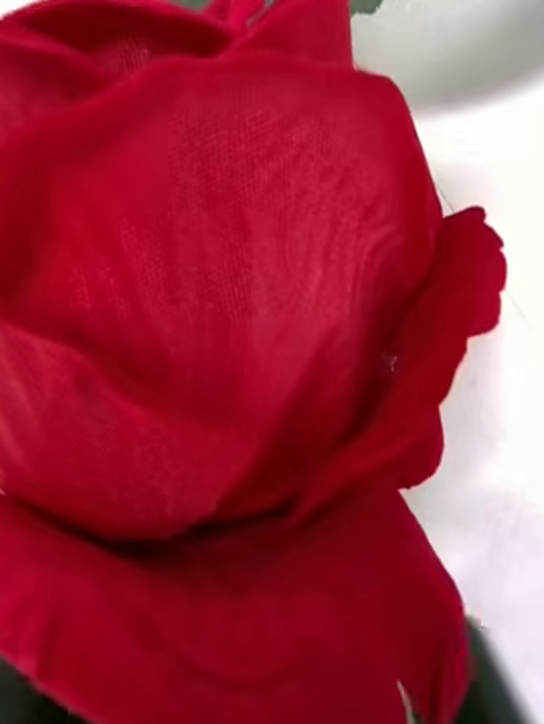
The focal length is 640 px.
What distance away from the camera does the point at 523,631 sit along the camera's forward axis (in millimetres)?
115

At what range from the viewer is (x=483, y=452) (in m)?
0.115

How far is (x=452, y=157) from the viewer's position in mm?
116

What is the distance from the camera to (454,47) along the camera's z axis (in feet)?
0.384

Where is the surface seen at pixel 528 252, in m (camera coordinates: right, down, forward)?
(0.047, -0.020, 0.117)

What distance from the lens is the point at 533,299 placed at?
0.117m

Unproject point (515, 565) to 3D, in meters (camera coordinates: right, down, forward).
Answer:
(0.043, 0.036, 0.116)

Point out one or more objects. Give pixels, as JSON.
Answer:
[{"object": "red rose", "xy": [184, 416]}]

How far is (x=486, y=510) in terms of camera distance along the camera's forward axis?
115 millimetres

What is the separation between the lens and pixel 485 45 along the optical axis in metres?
0.118

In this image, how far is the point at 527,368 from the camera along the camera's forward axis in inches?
4.57
